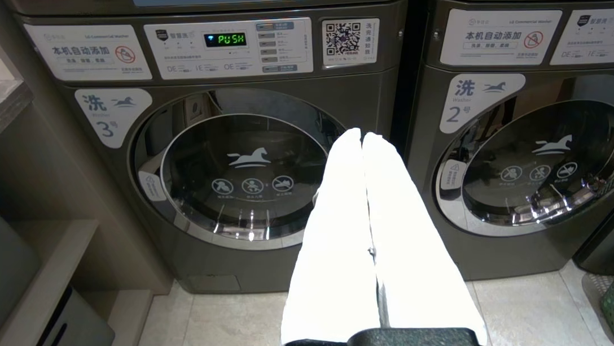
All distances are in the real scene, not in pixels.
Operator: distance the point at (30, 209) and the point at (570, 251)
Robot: About 66.2 inches apart.
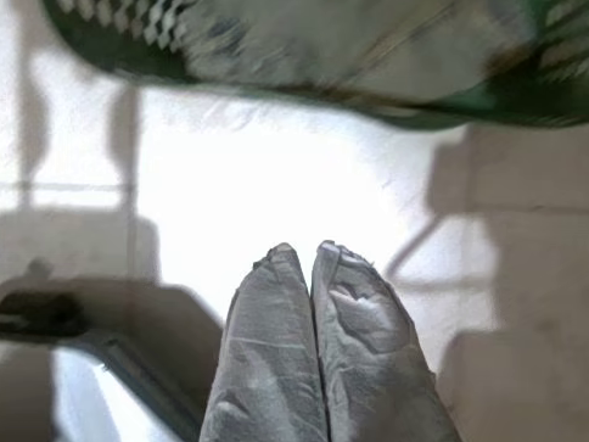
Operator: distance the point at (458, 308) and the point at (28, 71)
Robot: About 19.7 inches apart.
